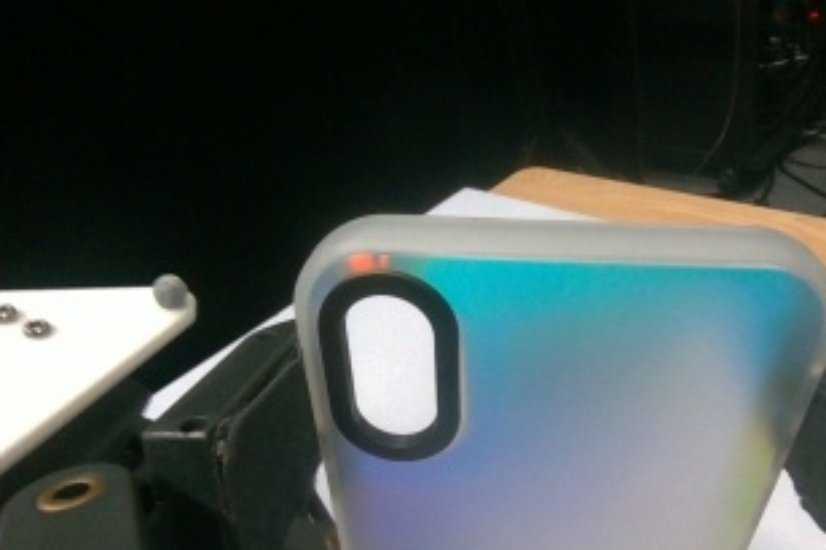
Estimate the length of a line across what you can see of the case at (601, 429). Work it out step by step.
Physical span ≈ 6.7 cm
Endpoints: (317, 429), (797, 429)
Apparent span = 797 - 317 = 480 px
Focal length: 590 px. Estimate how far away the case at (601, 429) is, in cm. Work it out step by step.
Distance from the camera = focal length · physical span / apparent span = 590 · 6.7 / 480 = 8.2 cm
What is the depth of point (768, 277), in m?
0.07
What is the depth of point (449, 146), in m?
1.40
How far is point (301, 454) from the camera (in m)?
0.08
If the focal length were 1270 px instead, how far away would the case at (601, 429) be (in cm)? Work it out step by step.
Distance from the camera = focal length · physical span / apparent span = 1270 · 6.7 / 480 = 17.7 cm
